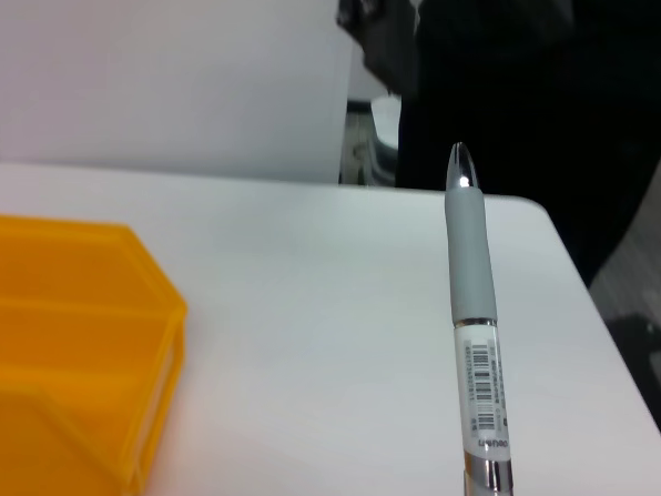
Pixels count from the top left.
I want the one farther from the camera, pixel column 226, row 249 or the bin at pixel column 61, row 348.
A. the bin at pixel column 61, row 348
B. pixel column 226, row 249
B
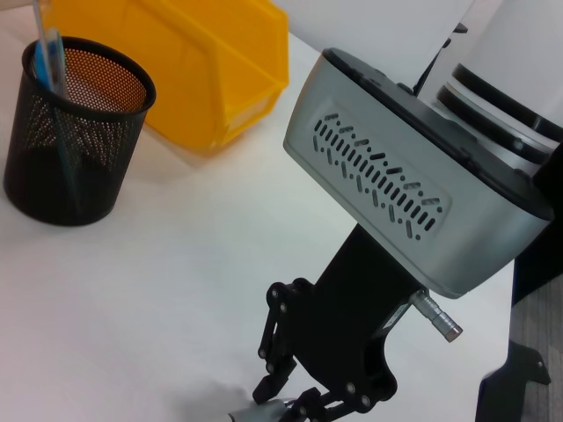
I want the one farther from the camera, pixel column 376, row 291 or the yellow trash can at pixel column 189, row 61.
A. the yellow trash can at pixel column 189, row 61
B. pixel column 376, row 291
A
